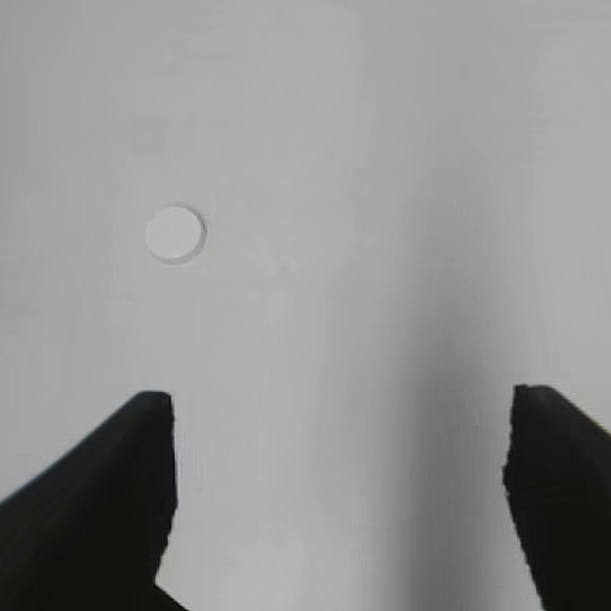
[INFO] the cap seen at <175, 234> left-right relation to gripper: left
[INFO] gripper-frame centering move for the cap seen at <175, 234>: left by 11.1 cm, then down by 8.3 cm
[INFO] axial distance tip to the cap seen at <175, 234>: 35.2 cm
